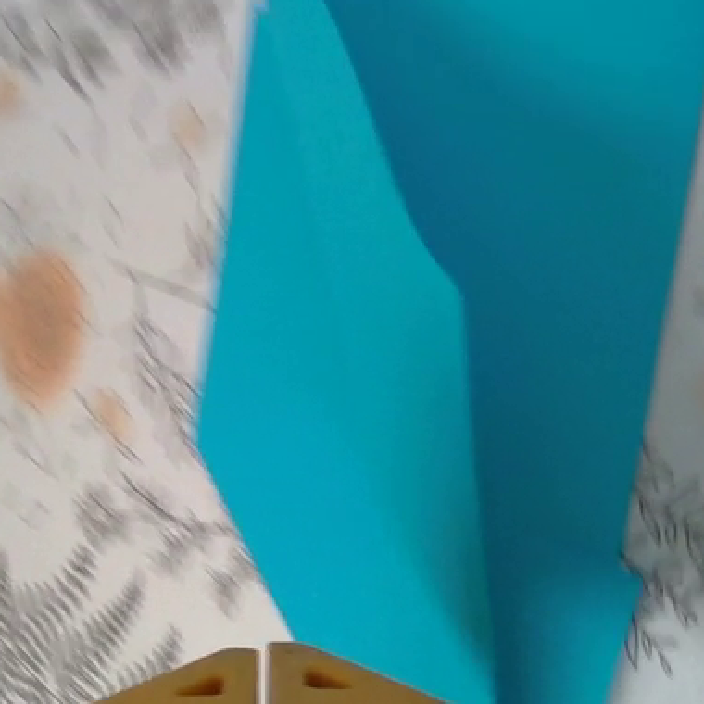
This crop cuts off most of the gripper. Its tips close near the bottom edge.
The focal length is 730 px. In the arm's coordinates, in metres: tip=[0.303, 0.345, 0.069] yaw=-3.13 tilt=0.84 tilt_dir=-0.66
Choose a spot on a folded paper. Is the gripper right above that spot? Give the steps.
Folded paper: at (480, 308)
Spot straight below the gripper: (454, 607)
Gap right in the image ≈ 0.006 m
Gap up in the image ≈ 0.054 m
Image right, in the arm's axes = (cos(yaw), sin(yaw)) = (cos(-3.13), sin(-3.13)) = (-1.000, -0.012)
Image up, in the arm's axes = (-sin(yaw), cos(yaw)) = (0.012, -1.000)
Move = gap right · image right + gap up · image up = 0.006 · (-1.000, -0.012) + 0.054 · (0.012, -1.000) = (-0.005, -0.054) m
Target = tip + move = (0.303, 0.345) + (-0.005, -0.054) = (0.298, 0.291) m
Length of the move = √((-0.005)² + (-0.054)²) = 0.054 m
Lined up (within 0.02 m)? 0.054 ≥ 0.02, so no
